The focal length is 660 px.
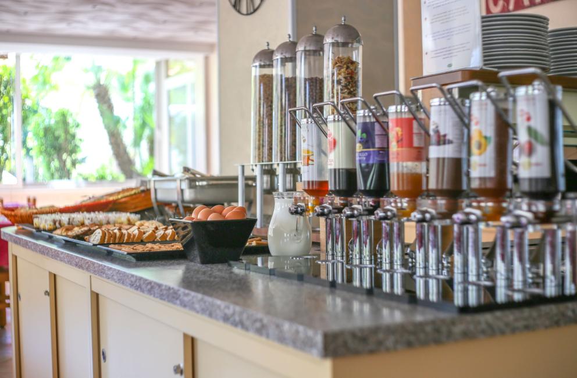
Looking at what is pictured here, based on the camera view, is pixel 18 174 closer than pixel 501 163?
No

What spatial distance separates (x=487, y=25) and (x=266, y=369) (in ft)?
3.36

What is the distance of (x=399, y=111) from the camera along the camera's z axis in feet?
3.92

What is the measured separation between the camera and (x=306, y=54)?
198 cm

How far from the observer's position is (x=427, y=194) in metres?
1.22

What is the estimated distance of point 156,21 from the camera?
23.6ft

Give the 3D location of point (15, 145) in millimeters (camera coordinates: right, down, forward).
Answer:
(-3420, -550, 8266)

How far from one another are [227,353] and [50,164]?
811cm

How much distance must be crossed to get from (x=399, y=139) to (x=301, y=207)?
0.39 metres

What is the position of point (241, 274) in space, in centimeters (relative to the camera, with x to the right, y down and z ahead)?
(-10, 18, 136)

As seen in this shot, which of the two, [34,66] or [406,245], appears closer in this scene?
[406,245]

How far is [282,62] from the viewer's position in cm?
213

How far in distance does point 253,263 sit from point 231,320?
1.43 feet

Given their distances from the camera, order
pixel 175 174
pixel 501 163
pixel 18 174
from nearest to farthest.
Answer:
1. pixel 501 163
2. pixel 175 174
3. pixel 18 174

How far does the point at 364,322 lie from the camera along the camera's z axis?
2.78 ft

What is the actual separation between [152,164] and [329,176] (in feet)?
27.5

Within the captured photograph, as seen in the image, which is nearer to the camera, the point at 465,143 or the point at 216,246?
the point at 465,143

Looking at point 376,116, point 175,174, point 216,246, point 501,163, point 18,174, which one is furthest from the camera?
point 18,174

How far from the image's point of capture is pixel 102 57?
886cm

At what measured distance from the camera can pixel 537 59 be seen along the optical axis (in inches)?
62.0

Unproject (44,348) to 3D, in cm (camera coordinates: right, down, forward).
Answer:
(-88, 58, 238)

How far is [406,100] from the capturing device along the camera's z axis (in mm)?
1227

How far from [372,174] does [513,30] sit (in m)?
0.57
